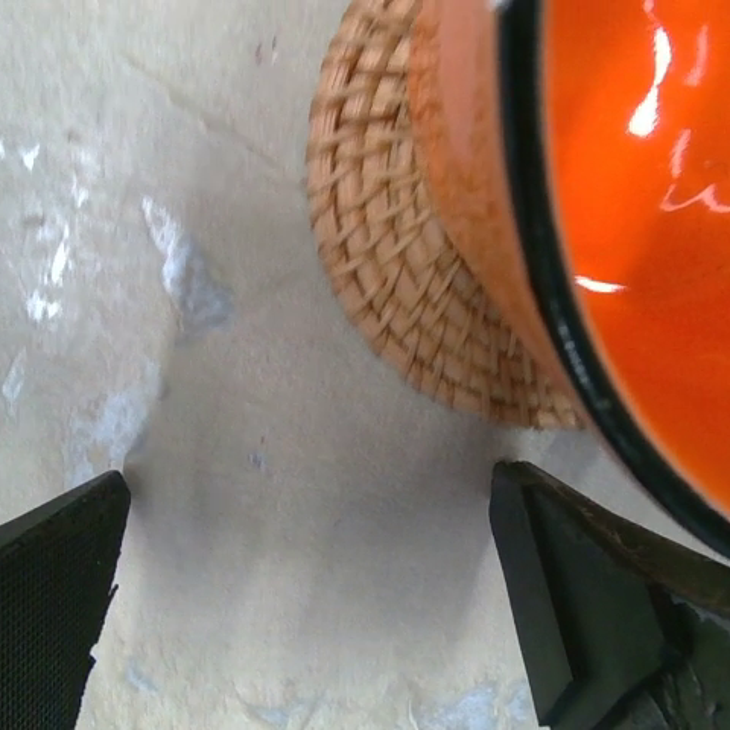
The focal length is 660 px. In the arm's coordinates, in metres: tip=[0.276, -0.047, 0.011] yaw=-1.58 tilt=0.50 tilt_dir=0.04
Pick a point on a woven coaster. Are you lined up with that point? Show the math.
Woven coaster: pixel (422, 312)
Where the gripper would land: (319, 478)
Gap right in the image ≈ 0.022 m
Gap up in the image ≈ 0.039 m
Image right, in the arm's axes = (cos(yaw), sin(yaw)) = (cos(-1.58), sin(-1.58)) = (-0.009, -1.000)
Image up, in the arm's axes = (-sin(yaw), cos(yaw)) = (1.000, -0.009)
Move = gap right × image right + gap up × image up = 0.022 × (-0.009, -1.000) + 0.039 × (1.000, -0.009) = (0.039, -0.022) m
Goal = tip + move = (0.276, -0.047) + (0.039, -0.022) = (0.315, -0.069) m
Distance to move = √(0.039² + (-0.022)²) = 0.045 m
Lined up (within 0.02 m)? 0.045 ≥ 0.02, so no
